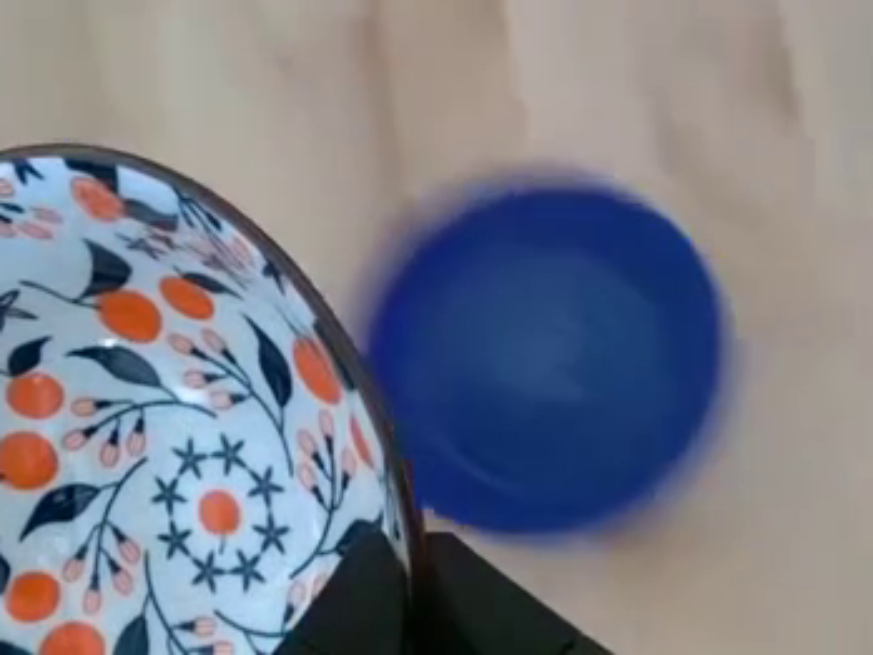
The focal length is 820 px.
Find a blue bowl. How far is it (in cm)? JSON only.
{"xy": [548, 317], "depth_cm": 30.4}
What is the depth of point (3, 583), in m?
0.159
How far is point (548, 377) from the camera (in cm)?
30.5
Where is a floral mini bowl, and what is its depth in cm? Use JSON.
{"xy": [96, 468], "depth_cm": 15.9}
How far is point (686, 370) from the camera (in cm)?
26.6
